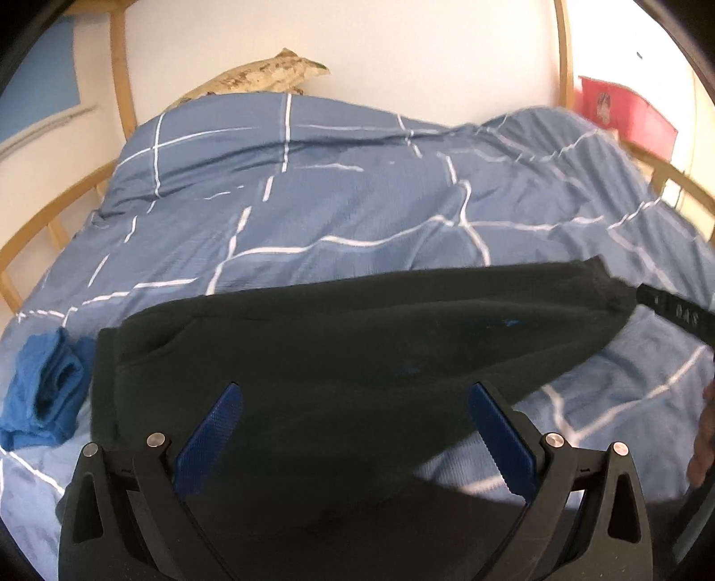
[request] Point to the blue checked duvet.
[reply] [313, 201]
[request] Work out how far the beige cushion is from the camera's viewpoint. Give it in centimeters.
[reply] 50 centimetres
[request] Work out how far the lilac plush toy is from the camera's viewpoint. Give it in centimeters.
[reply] not in frame
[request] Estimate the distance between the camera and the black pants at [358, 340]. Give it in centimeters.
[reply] 20 centimetres
